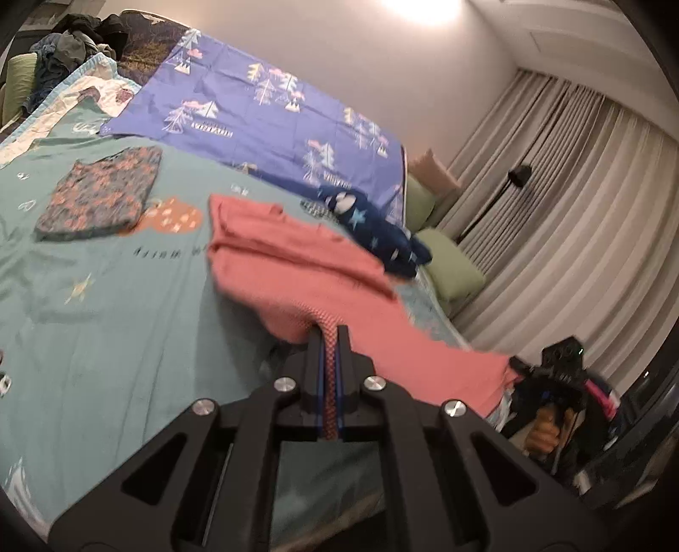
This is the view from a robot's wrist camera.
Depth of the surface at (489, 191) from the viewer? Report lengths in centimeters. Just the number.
147.8
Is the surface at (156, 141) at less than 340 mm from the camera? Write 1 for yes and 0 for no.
0
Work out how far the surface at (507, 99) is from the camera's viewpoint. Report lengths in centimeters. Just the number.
138.0
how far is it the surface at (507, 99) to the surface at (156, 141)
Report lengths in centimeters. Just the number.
230.4
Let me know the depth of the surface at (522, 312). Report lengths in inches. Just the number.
45.3
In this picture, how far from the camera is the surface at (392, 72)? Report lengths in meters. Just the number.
1.242
